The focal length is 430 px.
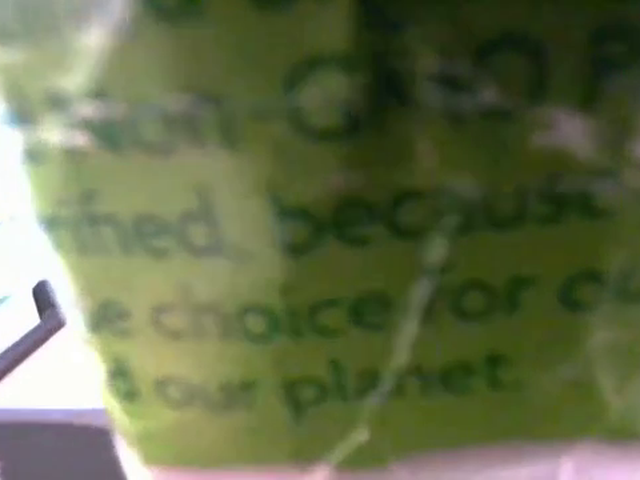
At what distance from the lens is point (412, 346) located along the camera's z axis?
54 mm

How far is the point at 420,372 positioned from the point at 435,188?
23mm

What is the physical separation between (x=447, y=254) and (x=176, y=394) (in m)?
0.04

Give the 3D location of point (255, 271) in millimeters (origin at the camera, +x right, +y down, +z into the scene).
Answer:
(-8, 4, 52)

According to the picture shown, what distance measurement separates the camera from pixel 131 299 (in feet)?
0.18

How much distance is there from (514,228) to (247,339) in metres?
0.04

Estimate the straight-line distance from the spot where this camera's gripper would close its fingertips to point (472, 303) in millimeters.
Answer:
57

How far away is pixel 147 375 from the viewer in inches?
2.19

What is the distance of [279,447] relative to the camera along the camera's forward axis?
5.8 centimetres

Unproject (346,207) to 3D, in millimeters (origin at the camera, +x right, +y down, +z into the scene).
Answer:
(3, -4, 51)

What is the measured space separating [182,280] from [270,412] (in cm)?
2.0

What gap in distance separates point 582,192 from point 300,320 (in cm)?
3.7

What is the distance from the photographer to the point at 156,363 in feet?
0.18

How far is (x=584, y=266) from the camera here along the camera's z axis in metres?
0.05

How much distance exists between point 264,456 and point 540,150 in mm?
52

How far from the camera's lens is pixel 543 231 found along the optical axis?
50 mm

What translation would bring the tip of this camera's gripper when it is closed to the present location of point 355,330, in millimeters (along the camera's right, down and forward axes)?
(-14, -9, -54)

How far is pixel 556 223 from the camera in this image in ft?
0.16

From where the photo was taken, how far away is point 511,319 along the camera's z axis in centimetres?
5.2

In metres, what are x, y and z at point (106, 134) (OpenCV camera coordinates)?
(-0.024, -0.012, 0.050)
